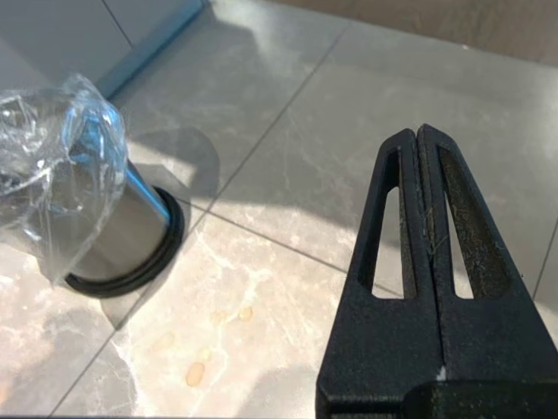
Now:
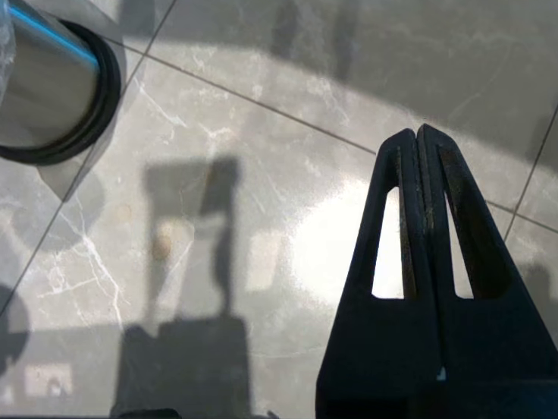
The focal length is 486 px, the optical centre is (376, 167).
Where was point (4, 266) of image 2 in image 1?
[49, 389]
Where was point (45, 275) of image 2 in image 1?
[84, 398]
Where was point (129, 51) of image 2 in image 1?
[194, 208]
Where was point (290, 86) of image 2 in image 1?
[322, 237]
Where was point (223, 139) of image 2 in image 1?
[262, 278]
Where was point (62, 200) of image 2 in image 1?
[115, 328]
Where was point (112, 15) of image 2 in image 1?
[185, 182]
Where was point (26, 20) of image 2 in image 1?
[130, 176]
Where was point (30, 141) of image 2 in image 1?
[103, 274]
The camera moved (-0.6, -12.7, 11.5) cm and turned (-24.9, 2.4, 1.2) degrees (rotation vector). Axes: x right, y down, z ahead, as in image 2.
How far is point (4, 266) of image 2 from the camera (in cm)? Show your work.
Match in image 1: (49, 389)
Lens distortion: small
Corrected for the turn = (49, 389) rotated by (24.9, -2.4, -1.2) degrees = (54, 173)
Parallax in y = 173 - 266 = -93 px
Pixels from centre = 173 - 167 = 6 px
Depth = (focal length * move down - pixels from centre * move ahead) / parallax = (486 * (-12.7) - 6 * 11.5) / (-93) = (-6172.2 - 69) / (-93) = -6241.2 / (-93) = 67.1 cm
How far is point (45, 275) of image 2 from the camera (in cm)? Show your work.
Match in image 1: (84, 398)
Lens distortion: small
Corrected for the turn = (84, 398) rotated by (24.9, -2.4, -1.2) degrees = (89, 180)
Parallax in y = 180 - 275 = -95 px
Pixels from centre = 180 - 167 = 13 px
Depth = (focal length * move down - pixels from centre * move ahead) / parallax = (486 * (-12.7) - 13 * 11.5) / (-95) = (-6172.2 - 149.5) / (-95) = -6321.7 / (-95) = 66.5 cm
